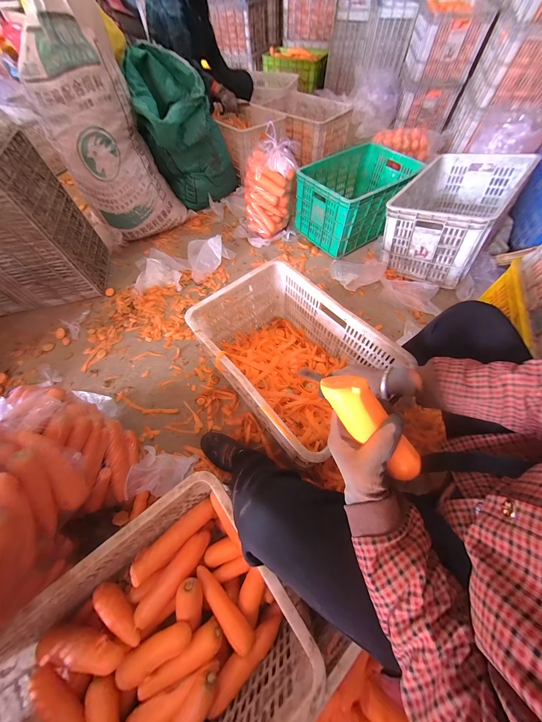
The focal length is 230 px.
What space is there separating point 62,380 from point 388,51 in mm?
2964

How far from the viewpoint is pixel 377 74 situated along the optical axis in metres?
1.76

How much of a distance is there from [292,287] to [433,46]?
194.9cm

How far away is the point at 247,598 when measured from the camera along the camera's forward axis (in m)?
0.51

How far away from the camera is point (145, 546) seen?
1.751 ft

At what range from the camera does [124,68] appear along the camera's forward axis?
969 millimetres

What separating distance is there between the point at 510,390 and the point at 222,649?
2.258 feet

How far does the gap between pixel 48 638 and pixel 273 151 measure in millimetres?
1644

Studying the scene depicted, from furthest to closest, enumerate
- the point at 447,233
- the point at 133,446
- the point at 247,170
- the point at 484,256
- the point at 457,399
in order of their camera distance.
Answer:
1. the point at 247,170
2. the point at 484,256
3. the point at 447,233
4. the point at 133,446
5. the point at 457,399

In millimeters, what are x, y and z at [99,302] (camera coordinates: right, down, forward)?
(-755, -259, 1028)

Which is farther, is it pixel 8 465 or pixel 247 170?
pixel 247 170

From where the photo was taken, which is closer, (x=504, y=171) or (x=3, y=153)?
(x=3, y=153)

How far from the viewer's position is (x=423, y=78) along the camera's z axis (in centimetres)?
146.6

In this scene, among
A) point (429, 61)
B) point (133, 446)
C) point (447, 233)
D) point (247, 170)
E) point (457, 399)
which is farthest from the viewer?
point (429, 61)

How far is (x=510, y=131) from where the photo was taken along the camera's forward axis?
101.3 cm

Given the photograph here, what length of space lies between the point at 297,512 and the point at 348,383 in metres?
0.19

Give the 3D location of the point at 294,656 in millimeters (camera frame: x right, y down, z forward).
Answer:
(41, 511, 404)

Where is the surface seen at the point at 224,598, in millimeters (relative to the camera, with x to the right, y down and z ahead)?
(-98, 503, 494)

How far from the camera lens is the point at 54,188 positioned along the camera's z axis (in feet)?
2.88

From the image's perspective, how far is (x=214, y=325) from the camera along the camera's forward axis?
0.75m

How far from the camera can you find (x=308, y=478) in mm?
676

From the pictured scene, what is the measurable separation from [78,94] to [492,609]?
1.55 meters

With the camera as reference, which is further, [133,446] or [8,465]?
[133,446]
